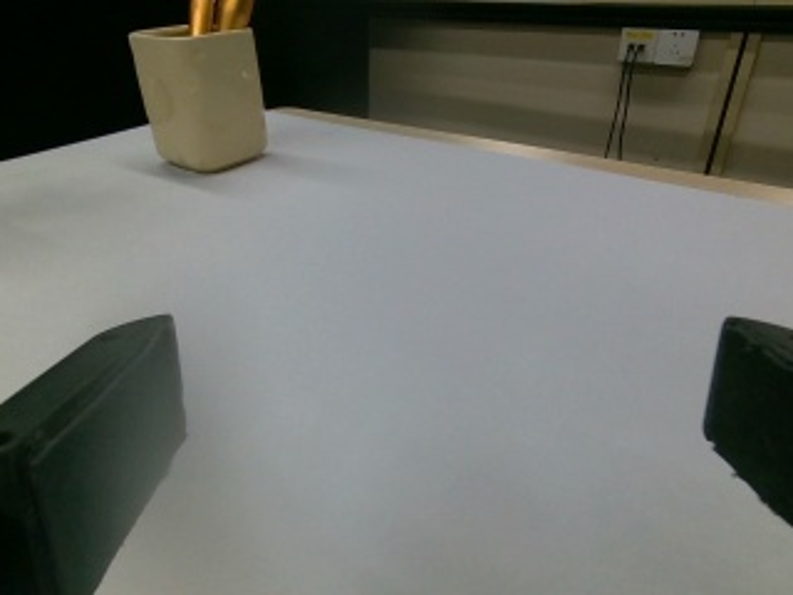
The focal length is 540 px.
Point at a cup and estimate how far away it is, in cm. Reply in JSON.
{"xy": [199, 70], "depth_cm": 41.7}
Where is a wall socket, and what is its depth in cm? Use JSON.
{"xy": [670, 43], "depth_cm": 128.6}
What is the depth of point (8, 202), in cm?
42.1
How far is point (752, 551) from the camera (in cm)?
15.7
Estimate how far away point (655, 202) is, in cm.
38.4
